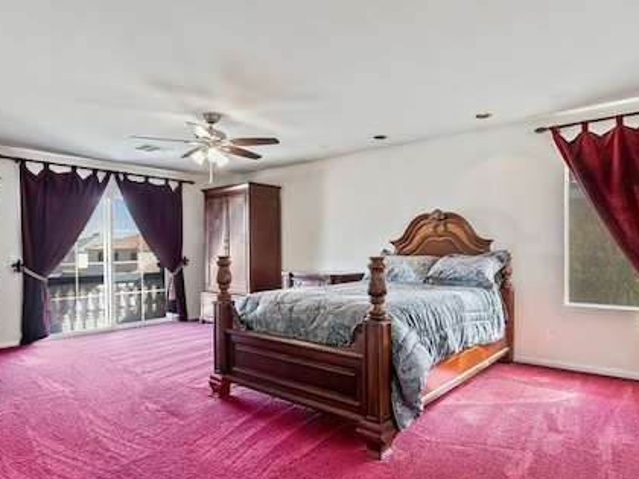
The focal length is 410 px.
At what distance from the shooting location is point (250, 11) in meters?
2.35

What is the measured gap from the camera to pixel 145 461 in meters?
2.54

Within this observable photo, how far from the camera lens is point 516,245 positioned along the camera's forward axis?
4131 millimetres

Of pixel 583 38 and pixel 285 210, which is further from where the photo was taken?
pixel 285 210

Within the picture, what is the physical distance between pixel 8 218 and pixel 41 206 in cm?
37

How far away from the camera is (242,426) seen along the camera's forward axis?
2.92 metres

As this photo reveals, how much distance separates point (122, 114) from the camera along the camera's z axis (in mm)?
4239

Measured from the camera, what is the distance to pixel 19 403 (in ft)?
11.9

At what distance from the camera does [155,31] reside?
103 inches

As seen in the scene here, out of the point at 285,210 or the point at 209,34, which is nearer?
the point at 209,34

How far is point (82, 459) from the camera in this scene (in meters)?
2.61

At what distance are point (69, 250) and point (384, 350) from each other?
5158 mm

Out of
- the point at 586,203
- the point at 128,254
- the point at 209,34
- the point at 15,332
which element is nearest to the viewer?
the point at 209,34

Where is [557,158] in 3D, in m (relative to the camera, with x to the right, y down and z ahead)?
(2.40, -0.81, 3.86)

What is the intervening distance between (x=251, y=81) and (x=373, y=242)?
9.25 feet

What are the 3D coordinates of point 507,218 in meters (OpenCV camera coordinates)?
(2.04, -0.23, 4.22)

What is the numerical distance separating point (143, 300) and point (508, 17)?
646 cm

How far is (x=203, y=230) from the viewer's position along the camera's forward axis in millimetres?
7467

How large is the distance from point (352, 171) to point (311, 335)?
3361 millimetres

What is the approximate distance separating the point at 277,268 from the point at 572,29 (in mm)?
5335

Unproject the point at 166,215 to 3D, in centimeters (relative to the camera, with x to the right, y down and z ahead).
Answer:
(-234, -37, 698)

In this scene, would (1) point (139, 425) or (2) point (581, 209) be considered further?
(2) point (581, 209)

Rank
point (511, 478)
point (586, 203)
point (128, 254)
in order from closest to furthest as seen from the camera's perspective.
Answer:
point (511, 478) < point (586, 203) < point (128, 254)
